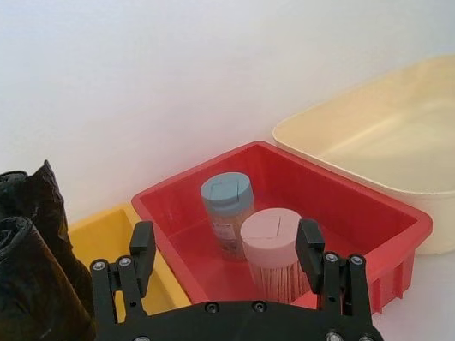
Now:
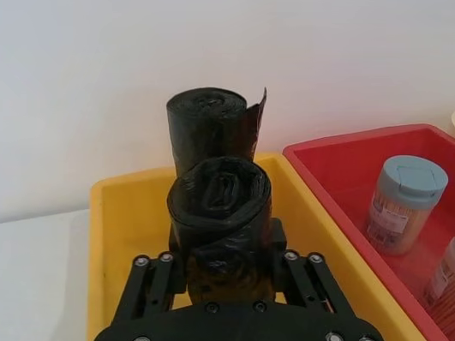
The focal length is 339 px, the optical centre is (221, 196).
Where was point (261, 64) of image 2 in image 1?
[89, 136]
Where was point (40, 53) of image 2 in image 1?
out of view
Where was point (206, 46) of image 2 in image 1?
[32, 135]
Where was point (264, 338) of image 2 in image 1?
on the gripper
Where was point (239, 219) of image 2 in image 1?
moved
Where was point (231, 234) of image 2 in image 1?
moved
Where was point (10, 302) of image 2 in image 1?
out of view
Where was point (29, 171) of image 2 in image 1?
out of view
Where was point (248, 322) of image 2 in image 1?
on the gripper
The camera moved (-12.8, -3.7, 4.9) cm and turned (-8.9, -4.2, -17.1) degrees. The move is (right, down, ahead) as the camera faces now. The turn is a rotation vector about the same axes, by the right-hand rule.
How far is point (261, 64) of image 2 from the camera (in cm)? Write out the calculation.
Same point in image 1: (89, 136)
Lens distortion: small
With the camera's turn undone = (89, 136) rotated by (8.9, 4.2, 17.1) degrees = (143, 48)
Disparity in x = 143 − 261 = -118 px
Pixels from centre = 143 − 221 = -78 px
Depth = (focal length × move right − pixels from centre × move ahead) / disparity = (339 × (-12.8) − (-78) × 4.9) / (-118) = (-4339.2 − (-382.2)) / (-118) = -3957 / (-118) = 33.5 cm
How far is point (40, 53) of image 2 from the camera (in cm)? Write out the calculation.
Same point in image 1: out of view, so can't triangulate
Depth by eye ≈ 27.5 cm
